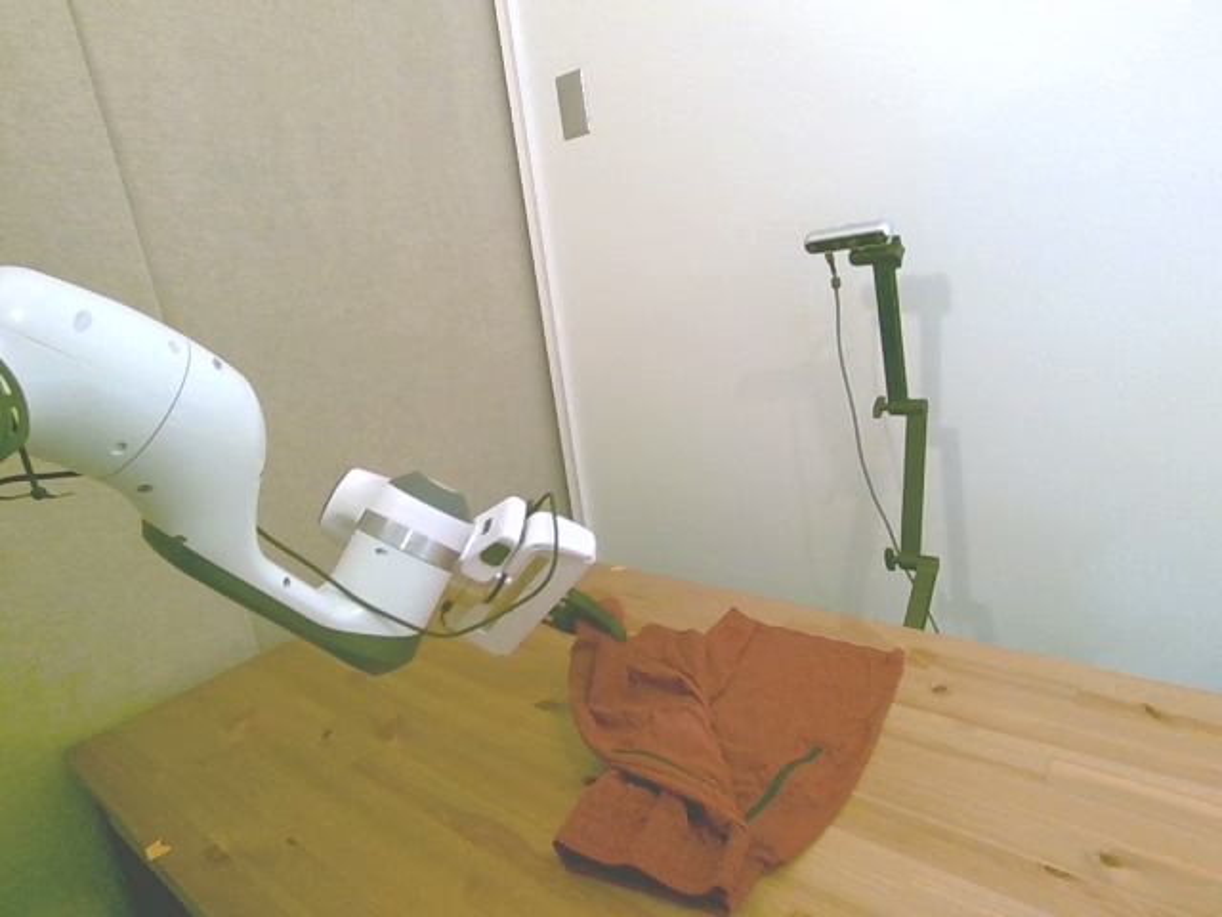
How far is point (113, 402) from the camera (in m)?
0.44
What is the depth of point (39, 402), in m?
0.42
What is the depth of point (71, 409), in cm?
43.0
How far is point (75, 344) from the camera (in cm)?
42.5
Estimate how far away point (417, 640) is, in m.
0.66
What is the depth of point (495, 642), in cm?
84.6
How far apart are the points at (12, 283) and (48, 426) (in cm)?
8.0
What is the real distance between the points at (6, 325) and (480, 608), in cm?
50.4
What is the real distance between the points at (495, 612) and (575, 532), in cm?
14.6
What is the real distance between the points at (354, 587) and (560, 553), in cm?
20.7
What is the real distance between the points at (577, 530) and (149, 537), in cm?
37.1
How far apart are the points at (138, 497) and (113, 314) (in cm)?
12.0
